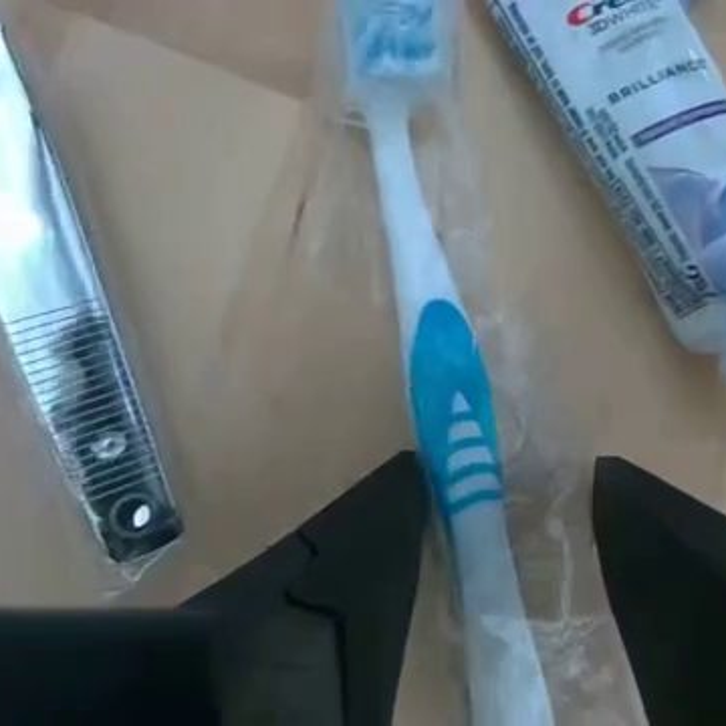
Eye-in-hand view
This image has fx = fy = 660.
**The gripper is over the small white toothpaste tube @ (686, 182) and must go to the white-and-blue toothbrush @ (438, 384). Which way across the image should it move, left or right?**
Left.

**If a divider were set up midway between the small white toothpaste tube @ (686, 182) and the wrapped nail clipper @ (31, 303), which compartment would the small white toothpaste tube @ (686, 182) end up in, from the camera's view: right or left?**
Right.

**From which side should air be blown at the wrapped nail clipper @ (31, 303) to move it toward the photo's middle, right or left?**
Left.

